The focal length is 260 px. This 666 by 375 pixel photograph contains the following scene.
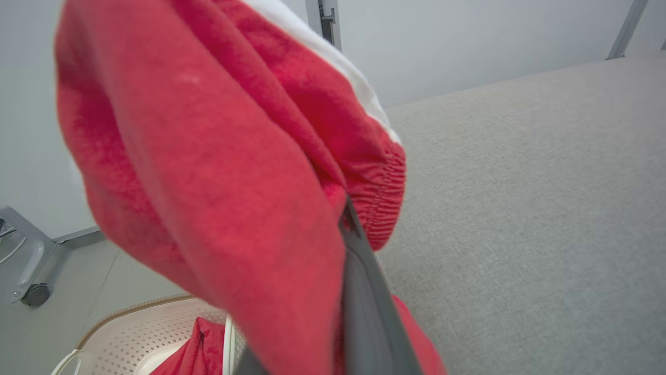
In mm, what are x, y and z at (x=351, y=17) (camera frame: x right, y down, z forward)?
(54, -420, 624)

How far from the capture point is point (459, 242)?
24.2cm

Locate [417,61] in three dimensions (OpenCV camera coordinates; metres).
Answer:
(0.255, -0.367, 0.739)

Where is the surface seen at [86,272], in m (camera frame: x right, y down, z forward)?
(-0.736, 0.259, 0.737)

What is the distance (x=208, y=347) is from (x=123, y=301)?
37.6 centimetres

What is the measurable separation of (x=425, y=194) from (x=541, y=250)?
0.118 meters

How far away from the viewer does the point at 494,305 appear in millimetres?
199

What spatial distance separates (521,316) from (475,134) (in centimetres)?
24.8

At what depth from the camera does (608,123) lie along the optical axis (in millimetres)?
328

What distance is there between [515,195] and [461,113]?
19.7 cm

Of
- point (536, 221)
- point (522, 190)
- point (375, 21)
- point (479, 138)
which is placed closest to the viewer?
point (536, 221)

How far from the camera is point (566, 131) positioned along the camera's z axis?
12.96 inches

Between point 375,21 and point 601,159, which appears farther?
point 375,21

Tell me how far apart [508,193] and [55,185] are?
1023 mm

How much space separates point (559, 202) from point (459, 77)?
0.692 meters

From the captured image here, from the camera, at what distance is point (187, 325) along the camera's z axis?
49.8 centimetres

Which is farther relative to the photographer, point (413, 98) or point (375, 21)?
point (413, 98)

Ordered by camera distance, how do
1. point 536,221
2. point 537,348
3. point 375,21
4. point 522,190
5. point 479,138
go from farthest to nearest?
1. point 375,21
2. point 479,138
3. point 522,190
4. point 536,221
5. point 537,348

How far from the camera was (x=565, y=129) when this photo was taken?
33.3 cm

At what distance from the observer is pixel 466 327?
19.6 cm

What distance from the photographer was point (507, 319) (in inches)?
7.51

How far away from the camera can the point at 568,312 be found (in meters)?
0.183
